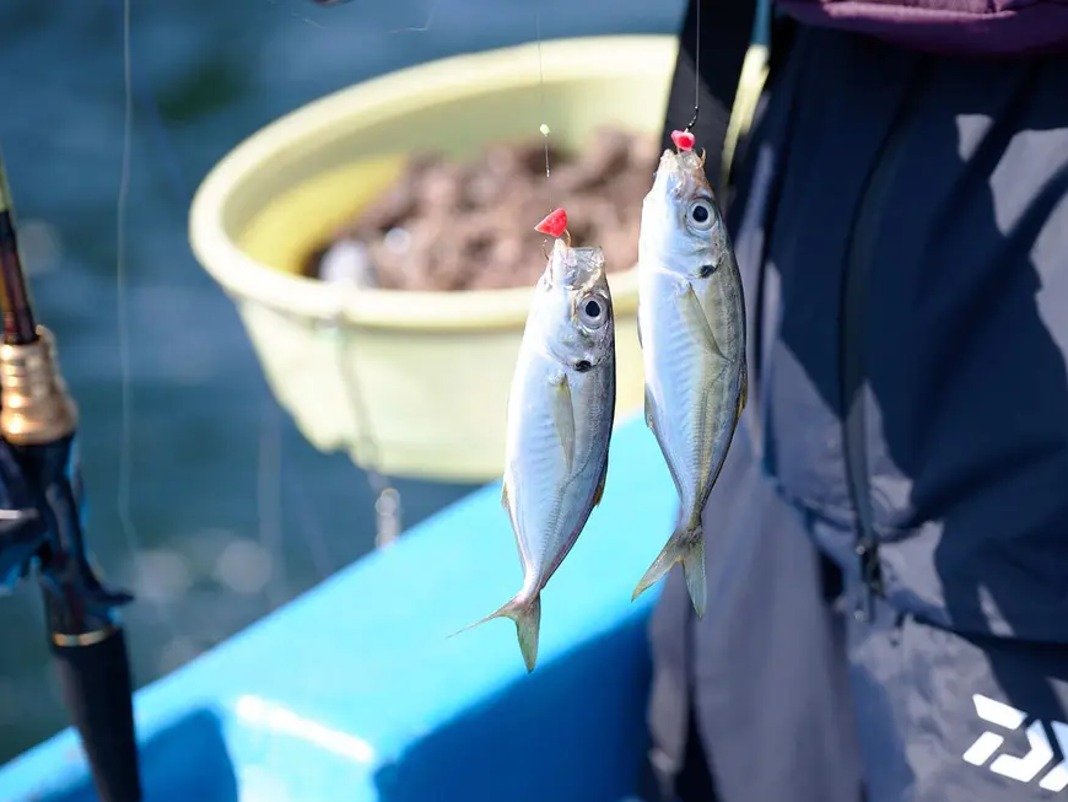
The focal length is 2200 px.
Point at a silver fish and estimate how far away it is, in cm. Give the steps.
Location: (686, 349)
Edge pixels: (686, 150), (700, 614)
Apparent size = √((700 − 686)² + (614 − 150)²) = 464 px
True size ≈ 16.4 cm
Depth = focal length × true size / apparent size = 2200 × 16.4 / 464 = 77.8 cm
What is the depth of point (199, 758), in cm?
117.1
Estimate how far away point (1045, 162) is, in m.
0.866
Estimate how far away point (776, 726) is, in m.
1.078
